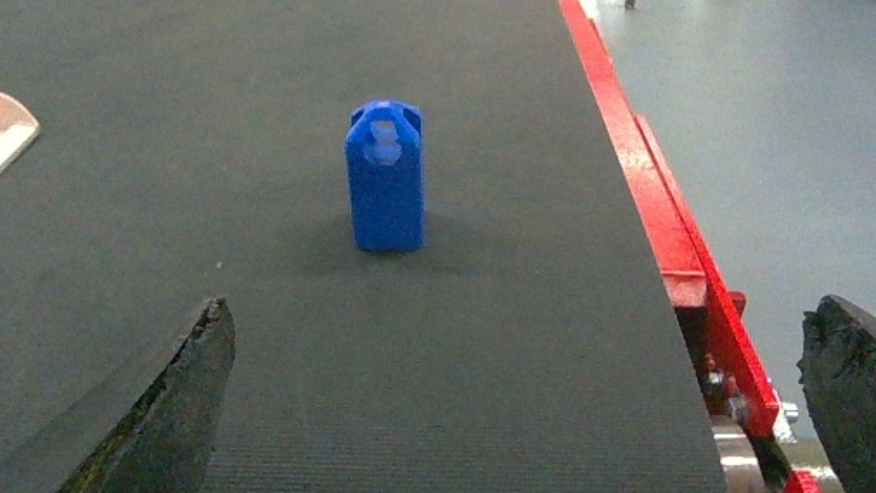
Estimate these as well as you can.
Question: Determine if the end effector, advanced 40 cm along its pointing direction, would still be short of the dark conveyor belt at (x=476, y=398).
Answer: no

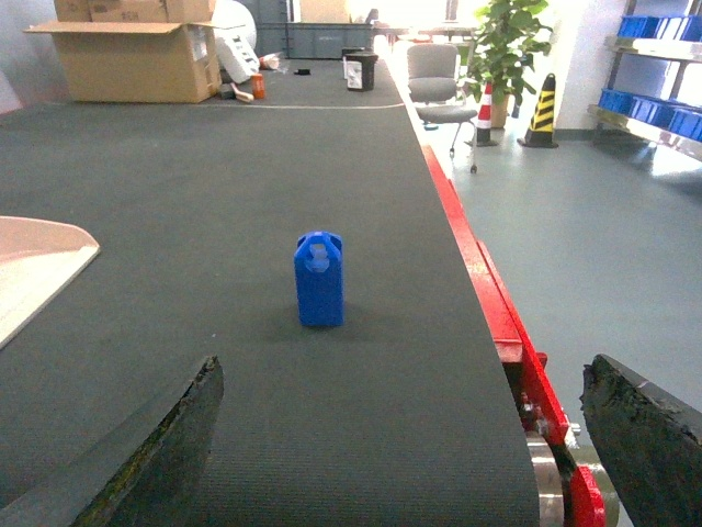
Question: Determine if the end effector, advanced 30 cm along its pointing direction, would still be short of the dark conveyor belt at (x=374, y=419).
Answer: no

